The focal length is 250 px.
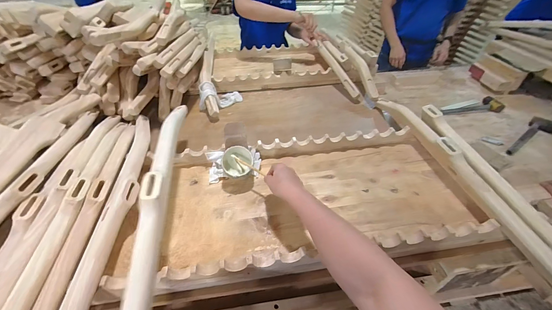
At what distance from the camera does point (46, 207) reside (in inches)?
18.87

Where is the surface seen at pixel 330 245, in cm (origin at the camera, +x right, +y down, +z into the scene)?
(8.3, 13.7, 38.0)

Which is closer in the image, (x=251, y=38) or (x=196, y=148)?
(x=196, y=148)

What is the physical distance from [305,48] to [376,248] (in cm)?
111.3

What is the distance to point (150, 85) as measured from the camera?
2.971ft

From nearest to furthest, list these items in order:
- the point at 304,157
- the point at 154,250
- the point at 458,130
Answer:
the point at 154,250, the point at 304,157, the point at 458,130

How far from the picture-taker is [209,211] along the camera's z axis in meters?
0.584

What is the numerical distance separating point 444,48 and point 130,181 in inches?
61.65

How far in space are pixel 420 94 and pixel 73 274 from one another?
1.494m

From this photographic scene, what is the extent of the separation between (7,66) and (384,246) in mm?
1364

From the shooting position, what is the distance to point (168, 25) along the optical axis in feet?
2.686

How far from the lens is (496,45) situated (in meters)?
1.244

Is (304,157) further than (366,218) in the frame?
Yes

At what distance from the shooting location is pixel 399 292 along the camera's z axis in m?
0.283

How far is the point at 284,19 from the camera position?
1.074m

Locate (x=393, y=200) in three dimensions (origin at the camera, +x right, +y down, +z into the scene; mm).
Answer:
(281, 110, 600)

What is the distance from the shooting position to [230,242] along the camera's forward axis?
52.8 cm

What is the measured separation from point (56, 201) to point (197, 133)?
16.51 inches

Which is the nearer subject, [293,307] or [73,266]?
[73,266]

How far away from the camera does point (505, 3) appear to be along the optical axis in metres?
1.906

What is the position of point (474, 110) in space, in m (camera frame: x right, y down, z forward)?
(0.867, -0.196, 1.094)

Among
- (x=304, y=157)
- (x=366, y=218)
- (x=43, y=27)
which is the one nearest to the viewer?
(x=366, y=218)

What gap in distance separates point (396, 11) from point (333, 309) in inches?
58.76
